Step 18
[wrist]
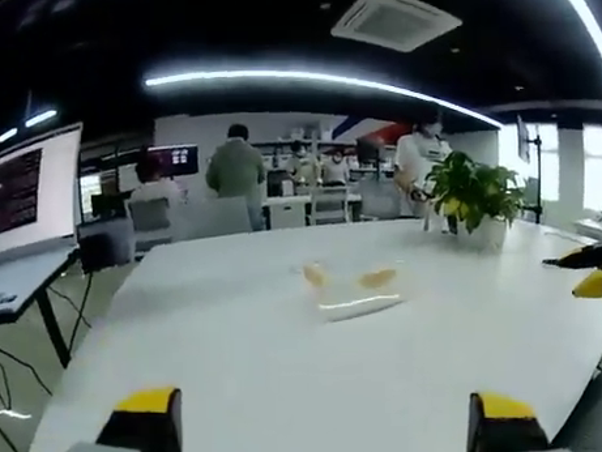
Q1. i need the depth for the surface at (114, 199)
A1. The surface at (114, 199) sits about 13.8 feet away.

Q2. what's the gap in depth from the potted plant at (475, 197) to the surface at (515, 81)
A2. That's about 7.7 feet.

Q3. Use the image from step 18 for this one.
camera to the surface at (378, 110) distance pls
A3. Looks like 19.8 feet.

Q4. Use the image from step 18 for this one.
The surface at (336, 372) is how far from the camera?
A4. Approximately 0.9 feet.

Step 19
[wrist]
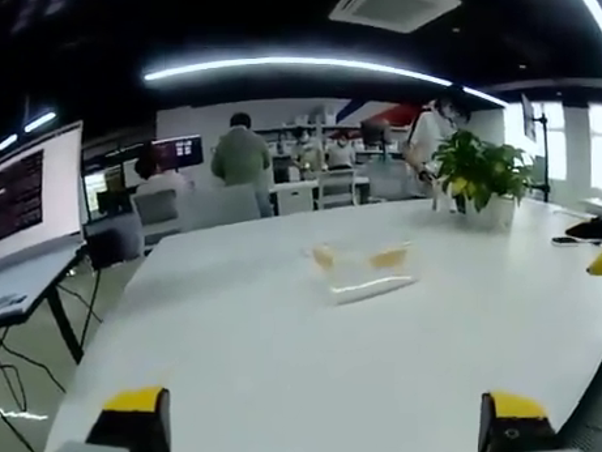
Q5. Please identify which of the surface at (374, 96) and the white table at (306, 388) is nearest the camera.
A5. Pretty sure it's the white table at (306, 388).

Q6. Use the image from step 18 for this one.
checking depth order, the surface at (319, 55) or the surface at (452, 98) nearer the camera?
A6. Pretty sure it's the surface at (319, 55).

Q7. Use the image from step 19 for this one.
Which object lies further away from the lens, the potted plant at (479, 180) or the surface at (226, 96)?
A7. The surface at (226, 96) is further.

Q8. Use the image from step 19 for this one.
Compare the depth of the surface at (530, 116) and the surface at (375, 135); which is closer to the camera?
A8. Going with the surface at (530, 116).

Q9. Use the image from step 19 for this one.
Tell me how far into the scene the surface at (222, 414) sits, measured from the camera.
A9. It's about 0.7 feet away.

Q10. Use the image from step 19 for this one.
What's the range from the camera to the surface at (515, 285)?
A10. I'd say 1.3 feet.

